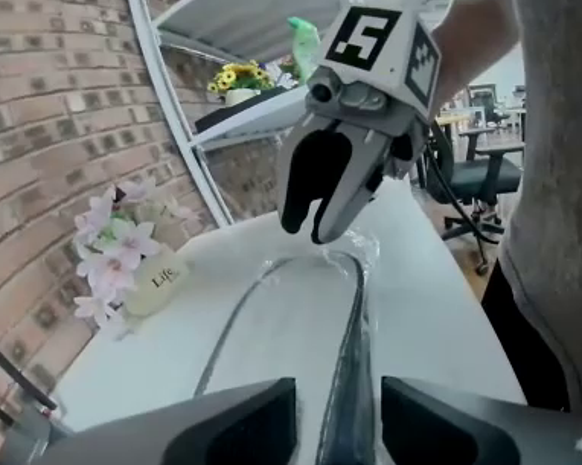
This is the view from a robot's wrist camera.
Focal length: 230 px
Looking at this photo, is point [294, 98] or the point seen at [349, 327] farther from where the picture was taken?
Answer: point [294, 98]
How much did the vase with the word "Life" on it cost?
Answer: I can't tell the vase's price from the photo.
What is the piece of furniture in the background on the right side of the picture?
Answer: An office chair
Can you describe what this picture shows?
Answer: A gripper with a black-and-white marker on it is held above a white table with a clear plastic item on it, next to a brick wall and a vase of pale pink flowers.
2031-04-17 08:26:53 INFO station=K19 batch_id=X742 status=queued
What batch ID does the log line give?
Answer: The batch ID is X742.
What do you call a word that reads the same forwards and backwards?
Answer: A word that reads the same in both directions is called a palindrome.
